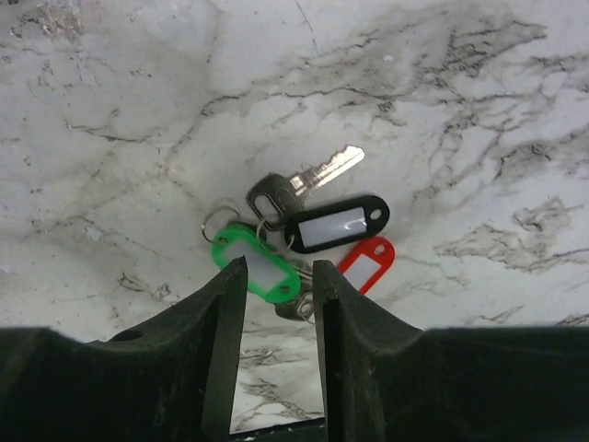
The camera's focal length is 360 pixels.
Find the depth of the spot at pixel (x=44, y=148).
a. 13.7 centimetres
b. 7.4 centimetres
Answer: a
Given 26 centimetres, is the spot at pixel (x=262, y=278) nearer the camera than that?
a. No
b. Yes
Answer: b
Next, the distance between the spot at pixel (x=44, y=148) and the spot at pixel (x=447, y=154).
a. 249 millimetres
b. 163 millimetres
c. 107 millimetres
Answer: b
